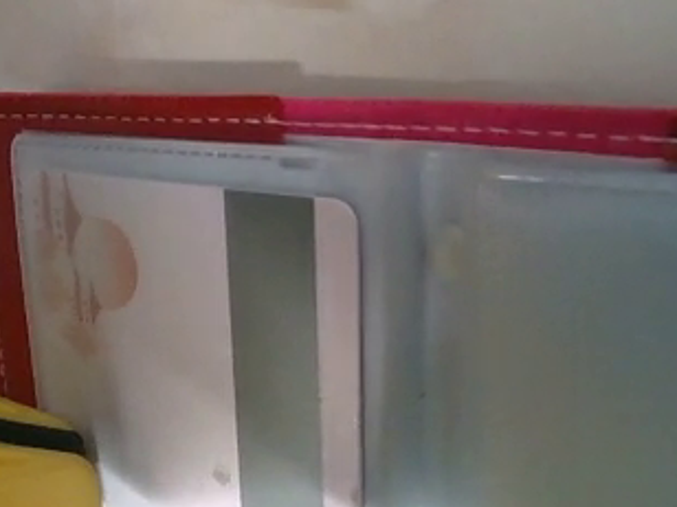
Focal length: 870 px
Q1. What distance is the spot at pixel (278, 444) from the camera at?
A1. 4.2 in

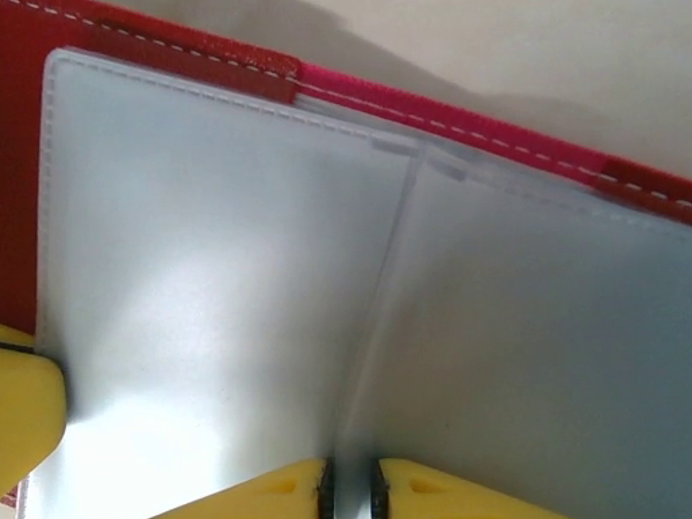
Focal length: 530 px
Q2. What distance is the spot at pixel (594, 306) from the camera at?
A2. 2.8 in

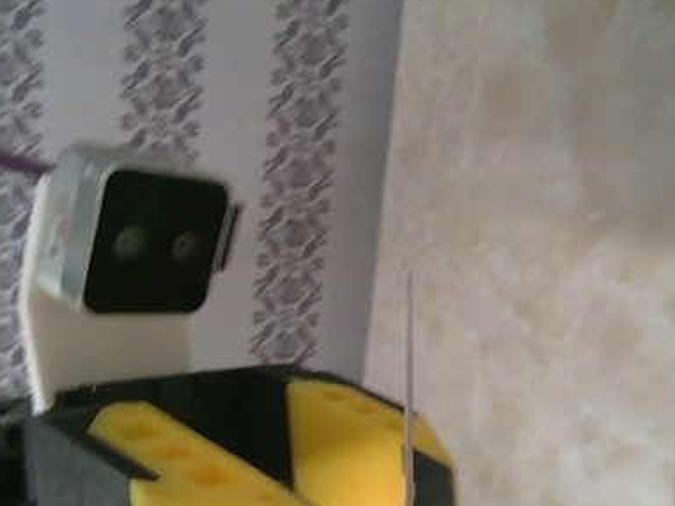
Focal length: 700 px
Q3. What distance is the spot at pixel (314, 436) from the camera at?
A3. 7.9 in

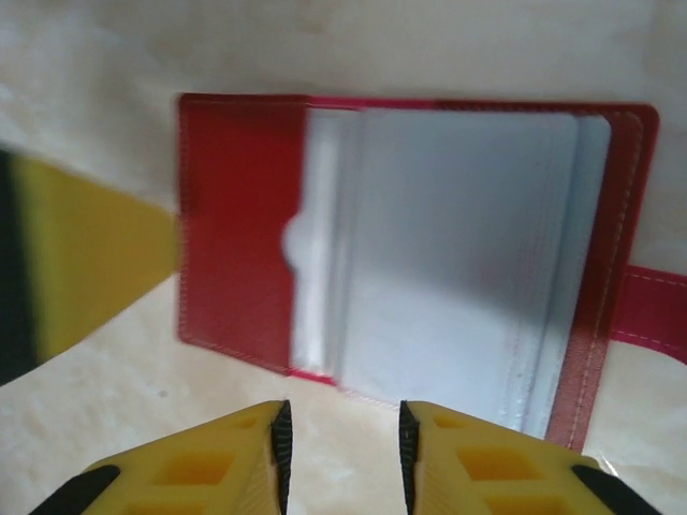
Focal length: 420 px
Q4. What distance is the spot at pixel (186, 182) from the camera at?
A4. 6.8 in

